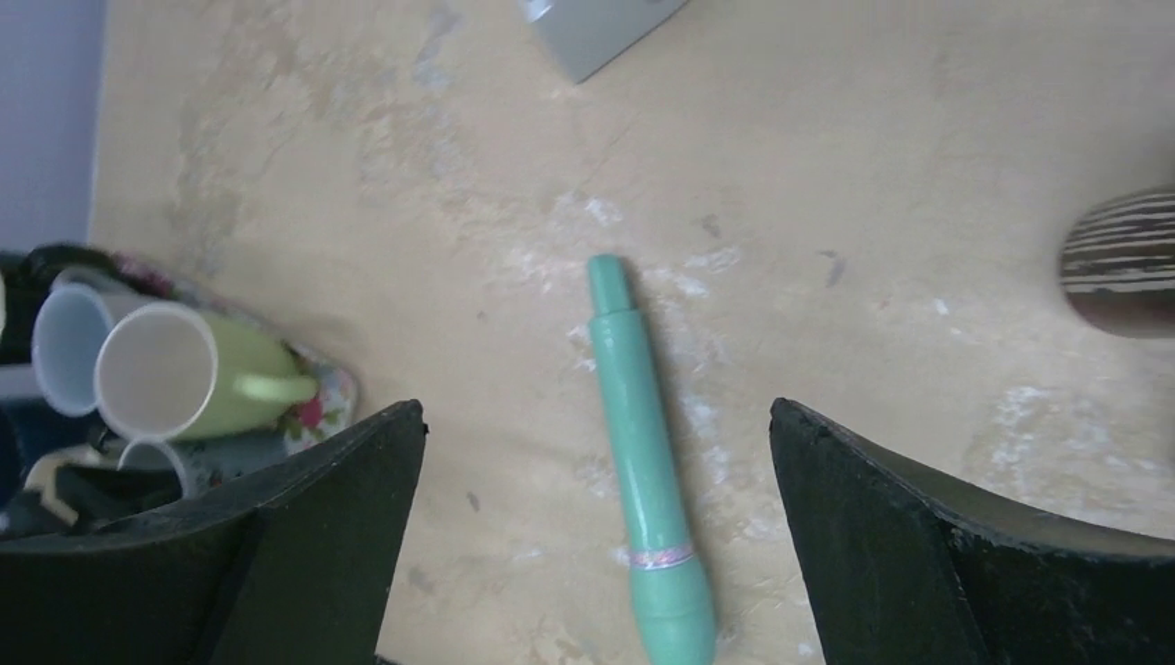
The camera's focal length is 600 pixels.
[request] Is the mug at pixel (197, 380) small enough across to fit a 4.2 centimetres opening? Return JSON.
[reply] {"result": false}
